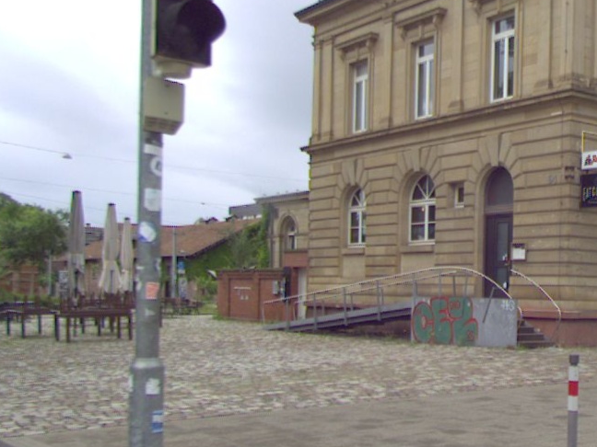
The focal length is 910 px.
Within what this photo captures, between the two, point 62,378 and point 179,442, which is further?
point 62,378

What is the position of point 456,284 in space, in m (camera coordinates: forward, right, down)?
(24.23, 4.27, 1.56)

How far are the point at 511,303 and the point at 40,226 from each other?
136ft

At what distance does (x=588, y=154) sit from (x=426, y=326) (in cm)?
572

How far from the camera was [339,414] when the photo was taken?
11083mm

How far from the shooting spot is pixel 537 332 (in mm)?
20630

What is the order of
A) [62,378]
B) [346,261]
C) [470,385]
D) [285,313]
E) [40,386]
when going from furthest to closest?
[285,313] → [346,261] → [62,378] → [40,386] → [470,385]

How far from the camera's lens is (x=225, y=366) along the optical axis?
1720 cm

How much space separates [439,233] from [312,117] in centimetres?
809

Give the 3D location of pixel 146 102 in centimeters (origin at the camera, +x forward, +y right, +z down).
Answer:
(436, -66, -51)

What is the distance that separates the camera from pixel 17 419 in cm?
1128

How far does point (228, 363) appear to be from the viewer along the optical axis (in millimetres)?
17790

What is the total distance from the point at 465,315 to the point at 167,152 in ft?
57.5

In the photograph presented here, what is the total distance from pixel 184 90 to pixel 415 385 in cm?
1003

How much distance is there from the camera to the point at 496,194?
24.1m

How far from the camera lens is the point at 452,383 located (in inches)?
546

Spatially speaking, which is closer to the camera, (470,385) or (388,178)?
(470,385)

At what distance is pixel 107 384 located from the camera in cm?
1487

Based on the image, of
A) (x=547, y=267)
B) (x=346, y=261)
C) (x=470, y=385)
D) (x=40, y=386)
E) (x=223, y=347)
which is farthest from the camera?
(x=346, y=261)

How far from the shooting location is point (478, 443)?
8898mm

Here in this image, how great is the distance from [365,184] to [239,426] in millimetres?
18542

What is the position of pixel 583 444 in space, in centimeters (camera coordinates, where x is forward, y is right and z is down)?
(874, 285, 214)

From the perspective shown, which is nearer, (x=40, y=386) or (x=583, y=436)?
(x=583, y=436)
